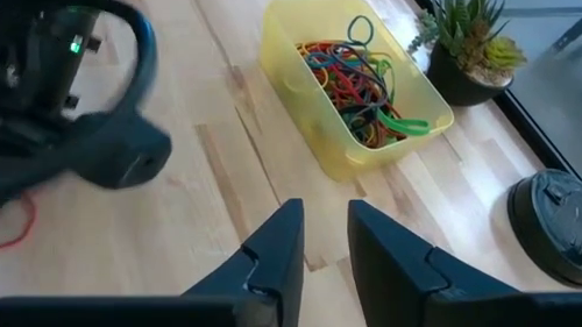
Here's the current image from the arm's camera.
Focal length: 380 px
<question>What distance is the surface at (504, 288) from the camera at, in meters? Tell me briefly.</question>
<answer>In camera coordinates, the surface at (504, 288) has a depth of 0.062 m.</answer>
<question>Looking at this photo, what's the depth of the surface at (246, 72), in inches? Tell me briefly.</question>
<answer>The surface at (246, 72) lies at roughly 15.4 in from the camera.</answer>
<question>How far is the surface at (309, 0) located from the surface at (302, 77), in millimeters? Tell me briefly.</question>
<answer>Measured point to point, the surface at (309, 0) and the surface at (302, 77) are 105 mm apart.</answer>
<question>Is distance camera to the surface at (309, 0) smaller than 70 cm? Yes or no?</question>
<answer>yes</answer>
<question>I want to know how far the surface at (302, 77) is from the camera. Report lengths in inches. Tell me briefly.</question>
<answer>The estimated depth of the surface at (302, 77) from the camera is 13.2 in.</answer>
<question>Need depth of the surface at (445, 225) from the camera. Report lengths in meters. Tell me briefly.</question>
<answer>Looking through the camera, the surface at (445, 225) is about 0.370 m away.</answer>
